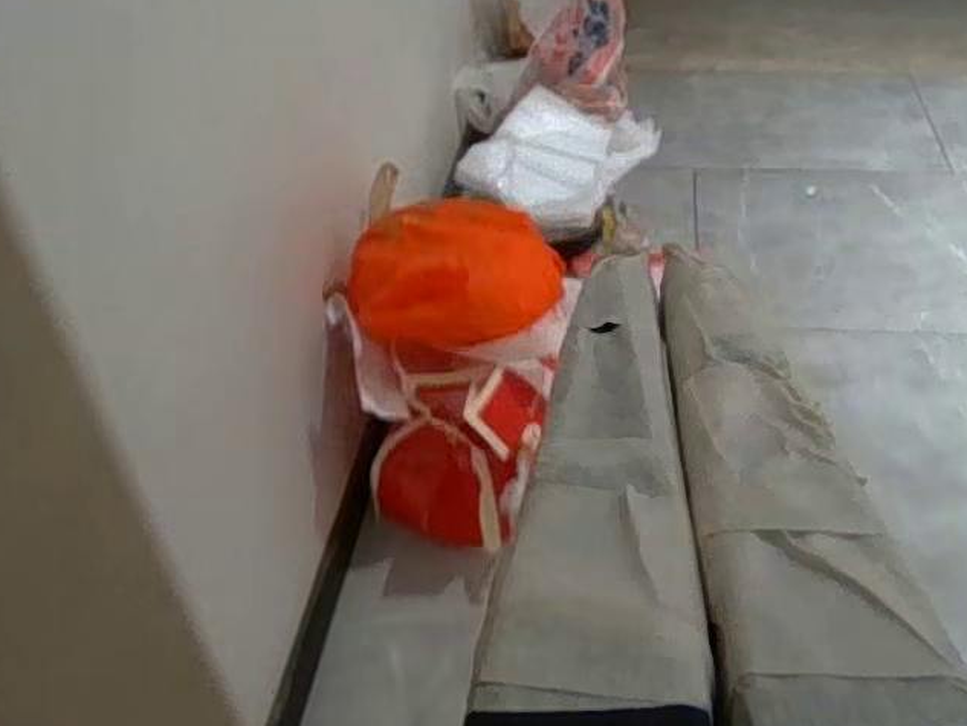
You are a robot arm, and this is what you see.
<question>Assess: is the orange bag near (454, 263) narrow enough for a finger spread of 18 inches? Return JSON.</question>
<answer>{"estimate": true}</answer>
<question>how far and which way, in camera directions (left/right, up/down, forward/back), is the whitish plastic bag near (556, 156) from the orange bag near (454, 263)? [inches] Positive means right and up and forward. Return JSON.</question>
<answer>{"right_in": 3.2, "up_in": 7.0, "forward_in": 19.5}</answer>
